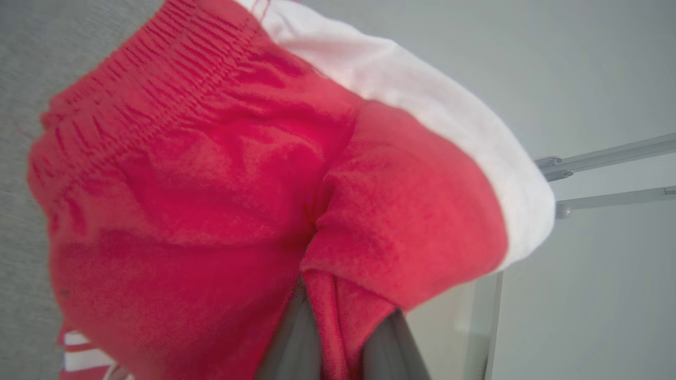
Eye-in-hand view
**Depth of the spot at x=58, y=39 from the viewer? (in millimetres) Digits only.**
129

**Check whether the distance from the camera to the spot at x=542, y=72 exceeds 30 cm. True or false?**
True

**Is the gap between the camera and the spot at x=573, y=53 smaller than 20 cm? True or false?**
False

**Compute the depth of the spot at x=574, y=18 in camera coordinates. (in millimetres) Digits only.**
373

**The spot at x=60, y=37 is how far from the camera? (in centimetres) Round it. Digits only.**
13

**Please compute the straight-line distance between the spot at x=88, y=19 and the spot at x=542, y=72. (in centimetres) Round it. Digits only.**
61

